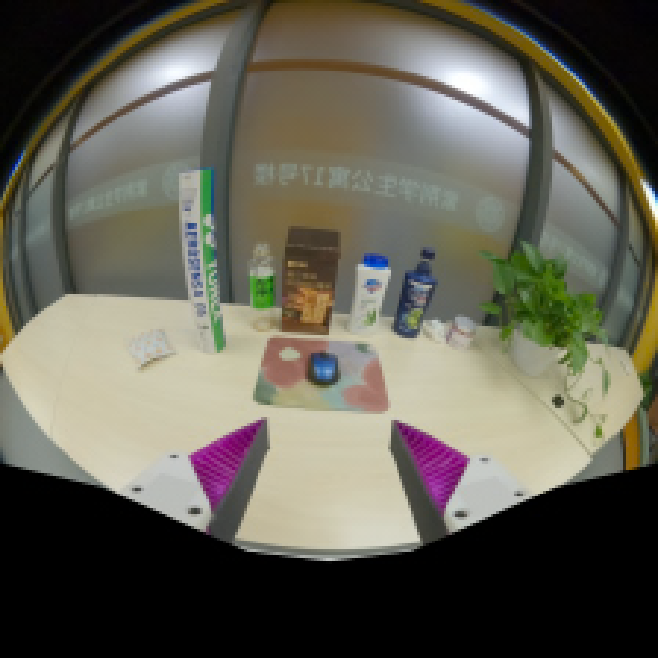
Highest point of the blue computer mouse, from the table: 40 mm
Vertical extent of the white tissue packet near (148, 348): 27 mm
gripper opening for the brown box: 109 mm
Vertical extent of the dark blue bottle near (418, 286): 178 mm
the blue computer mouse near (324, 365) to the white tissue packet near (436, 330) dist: 356 mm
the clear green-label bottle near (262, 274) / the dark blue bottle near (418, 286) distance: 360 mm
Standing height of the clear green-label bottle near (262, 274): 205 mm
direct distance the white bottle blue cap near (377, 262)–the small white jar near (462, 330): 300 mm
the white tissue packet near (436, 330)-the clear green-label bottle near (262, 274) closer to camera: the clear green-label bottle
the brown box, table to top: 245 mm
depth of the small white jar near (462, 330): 624 mm
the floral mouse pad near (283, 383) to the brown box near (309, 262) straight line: 253 mm
